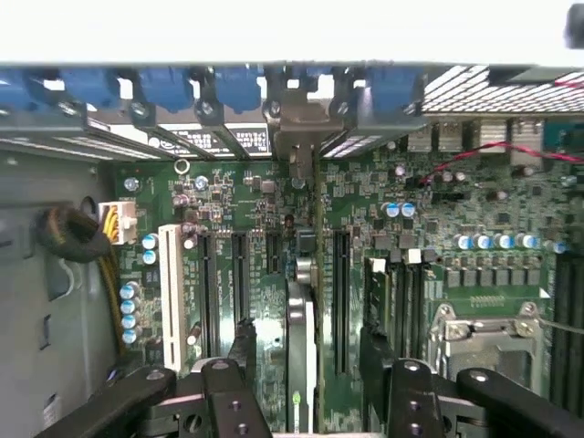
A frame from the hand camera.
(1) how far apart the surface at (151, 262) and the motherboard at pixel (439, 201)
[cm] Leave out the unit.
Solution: 18.0
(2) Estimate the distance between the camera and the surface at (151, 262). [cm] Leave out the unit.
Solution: 21.4
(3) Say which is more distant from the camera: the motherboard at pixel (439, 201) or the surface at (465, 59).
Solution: motherboard at pixel (439, 201)
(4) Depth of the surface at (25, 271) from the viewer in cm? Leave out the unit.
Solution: 15.2
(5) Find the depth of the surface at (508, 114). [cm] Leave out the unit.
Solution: 18.4
